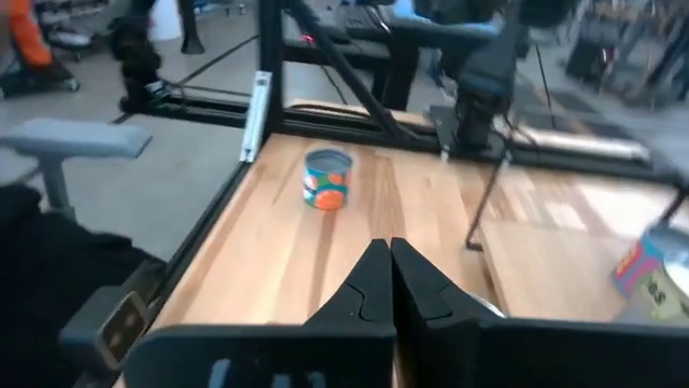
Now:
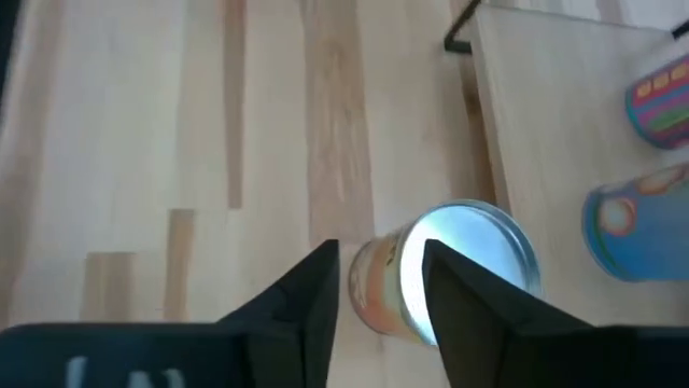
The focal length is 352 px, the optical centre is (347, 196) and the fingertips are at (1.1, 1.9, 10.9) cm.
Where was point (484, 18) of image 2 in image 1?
[487, 224]
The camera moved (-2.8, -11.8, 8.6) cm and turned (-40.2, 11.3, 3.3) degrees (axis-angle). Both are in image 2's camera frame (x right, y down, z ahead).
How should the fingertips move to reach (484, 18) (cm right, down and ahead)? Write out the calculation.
Same point in image 1: (487, 224)
Lens distortion: small
Corrected for the turn = (487, 224) rotated by (40.2, -11.3, -3.3) degrees = (424, -58)
Disparity in y = -58 - 18 = -76 px
Pixels from centre = -58 - 196 = -254 px
Depth = (focal length · move down - pixels from centre · move ahead) / disparity = (352 · (-11.8) - (-254) · 8.6) / (-76) = (-4153.6 - (-2184.4)) / (-76) = -1969.2 / (-76) = 25.9 cm
Right of the camera ≈ 10.2 cm
Down from the camera ≈ -13.2 cm
Offset = (right, down, depth) - fingertips = (10.2, -13.2, 25.9) - (1.1, 1.9, 10.9) = (9.1, -15.1, 15.0) cm
Between the fingers? no
